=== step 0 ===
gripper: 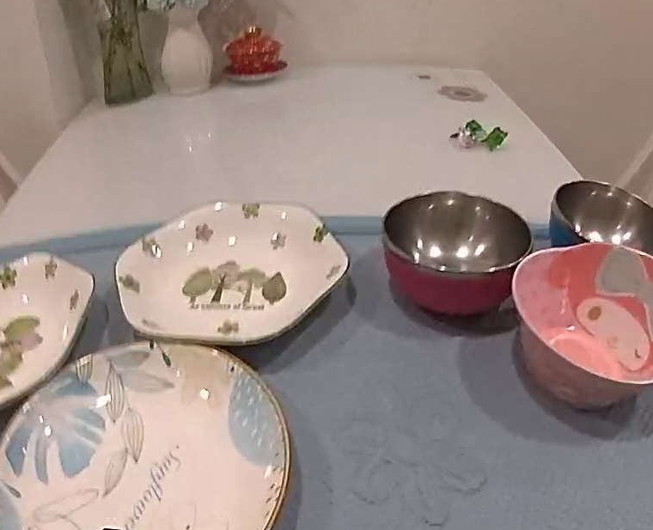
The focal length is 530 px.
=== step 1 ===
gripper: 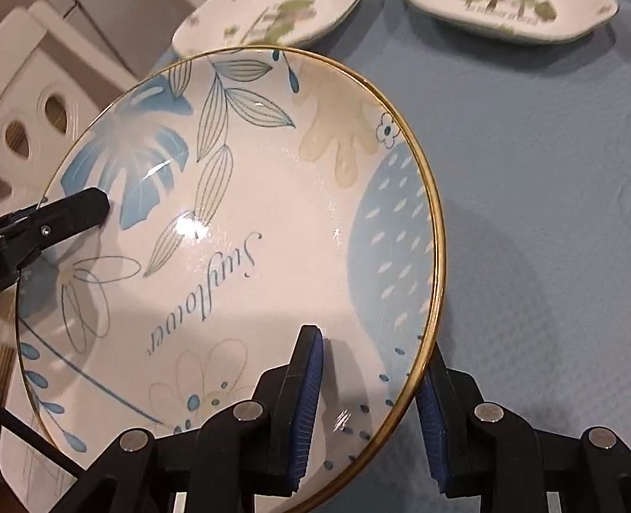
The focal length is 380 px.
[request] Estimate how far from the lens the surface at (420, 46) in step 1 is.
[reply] Roughly 24.7 centimeters.
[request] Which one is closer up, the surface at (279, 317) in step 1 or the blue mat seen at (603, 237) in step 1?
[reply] The nearer one is the surface at (279, 317) in step 1.
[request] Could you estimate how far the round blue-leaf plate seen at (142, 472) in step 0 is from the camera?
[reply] The round blue-leaf plate seen at (142, 472) in step 0 sits about 30.0 centimeters away.
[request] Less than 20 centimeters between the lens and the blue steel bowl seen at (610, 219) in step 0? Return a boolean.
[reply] False
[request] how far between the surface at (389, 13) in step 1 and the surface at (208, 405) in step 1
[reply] Around 31.4 centimeters, point to point.
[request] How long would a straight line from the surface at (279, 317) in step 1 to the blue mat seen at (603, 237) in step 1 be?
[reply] Straight line: 17.1 centimeters.
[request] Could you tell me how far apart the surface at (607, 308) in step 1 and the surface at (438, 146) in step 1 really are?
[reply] I get 13.3 centimeters.
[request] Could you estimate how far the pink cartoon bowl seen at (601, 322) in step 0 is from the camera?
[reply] That's 38.2 centimeters.
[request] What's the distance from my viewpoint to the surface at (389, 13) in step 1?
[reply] About 27.2 centimeters from the camera.
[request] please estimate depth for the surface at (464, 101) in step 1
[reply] That's 21.7 centimeters.
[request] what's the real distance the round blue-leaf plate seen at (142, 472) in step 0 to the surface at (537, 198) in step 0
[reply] Around 50.8 centimeters, point to point.
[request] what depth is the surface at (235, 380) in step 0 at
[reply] The camera is 33.7 centimeters from the surface at (235, 380) in step 0.
